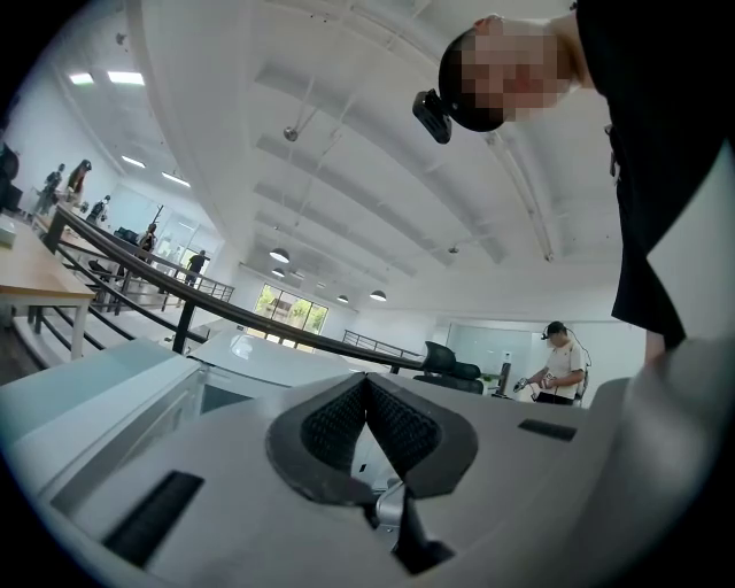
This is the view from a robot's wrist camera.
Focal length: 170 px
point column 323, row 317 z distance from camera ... 17.5 ft.
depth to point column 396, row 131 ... 6.1 ft.
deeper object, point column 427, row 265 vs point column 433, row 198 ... Point column 427, row 265.
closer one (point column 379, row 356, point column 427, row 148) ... Point column 379, row 356.
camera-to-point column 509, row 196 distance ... 6.7 ft.
